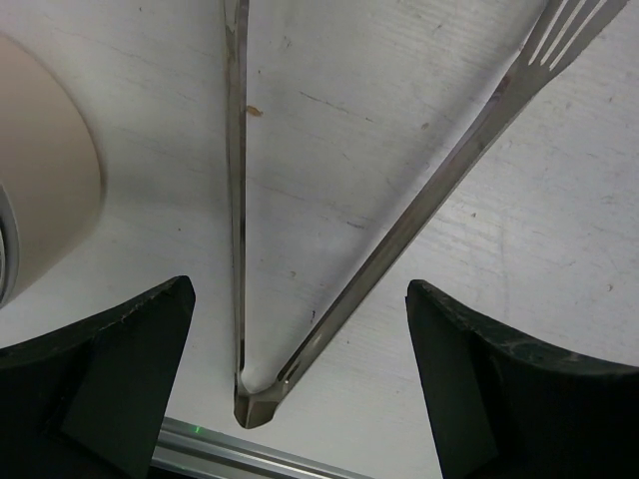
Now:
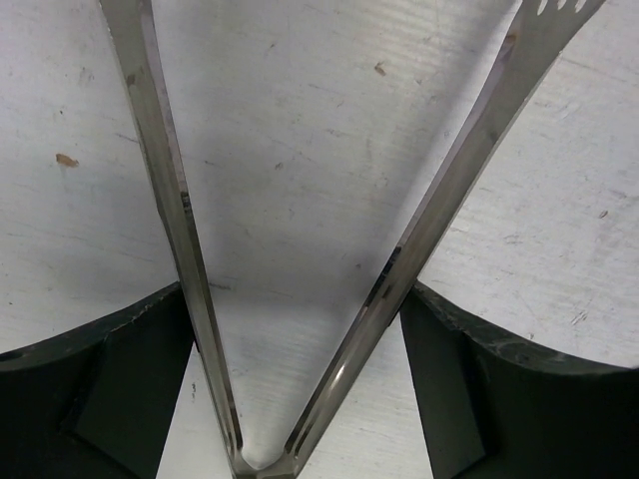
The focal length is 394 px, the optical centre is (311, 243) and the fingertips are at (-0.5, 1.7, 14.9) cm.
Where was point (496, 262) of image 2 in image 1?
[590, 219]
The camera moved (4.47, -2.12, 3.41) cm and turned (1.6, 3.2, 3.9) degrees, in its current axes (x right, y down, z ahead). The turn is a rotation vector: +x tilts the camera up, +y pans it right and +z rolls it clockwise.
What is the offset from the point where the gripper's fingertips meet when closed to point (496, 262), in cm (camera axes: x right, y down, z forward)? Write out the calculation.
Same point in image 1: (590, 219)
Lens distortion: small
With the camera's turn undone = (590, 219) rotated by (-1.6, -3.2, -3.9) degrees = (556, 213)
Shift in x = 556 - 496 = 60 px
Pixels from centre = 556 - 311 = 245 px
Depth = (focal length * move right - pixels from centre * move ahead) / shift = (394 * 4.47 - 245 * 3.41) / 60 = (1761.18 - 835.45) / 60 = 925.73 / 60 = 15.4 cm
Right of the camera = (x - centre x) * depth / focal length = (496 - 311) * 15.4 / 394 = 7.2 cm
Down from the camera = (y - centre y) * depth / focal length = (262 - 243) * 15.4 / 394 = 0.7 cm
Offset = (right, down, depth) - fingertips = (7.2, 0.7, 15.4) - (-0.5, 1.7, 14.9) = (7.7, -1.0, 0.5) cm
Between the fingers? no
